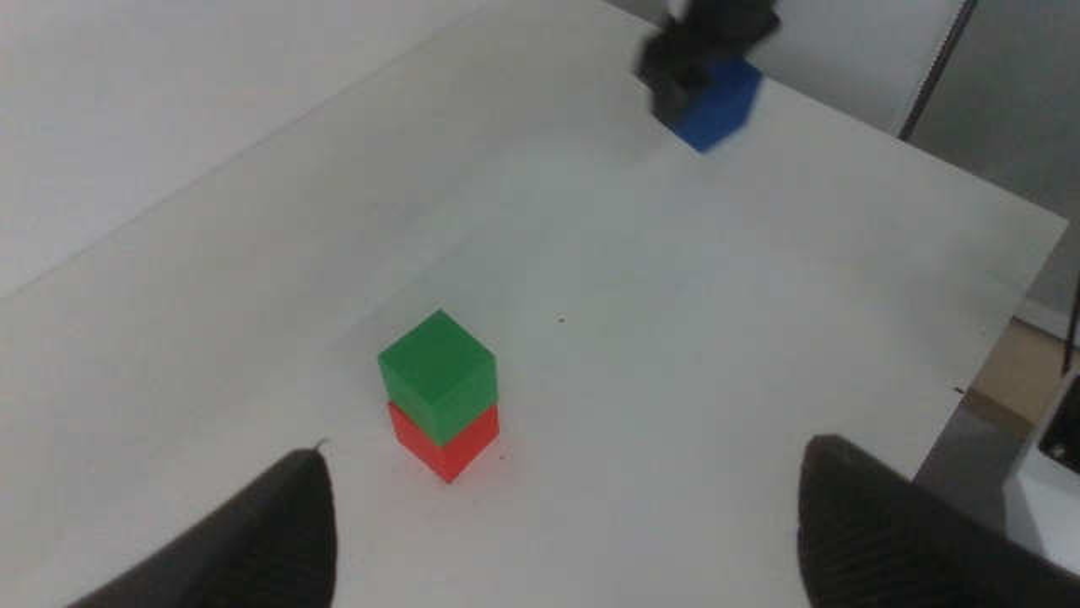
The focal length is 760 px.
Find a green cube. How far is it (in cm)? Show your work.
Location: (436, 365)
Edge pixels: (405, 336), (477, 416)
Size in the image = √((477 - 405)² + (416 - 336)²) = 108 px
True size ≈ 6.9 cm
Depth = focal length × true size / size in the image = 760 × 6.9 / 108 = 48.6 cm
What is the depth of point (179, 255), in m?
0.636
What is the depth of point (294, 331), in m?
0.588
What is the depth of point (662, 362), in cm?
56.2
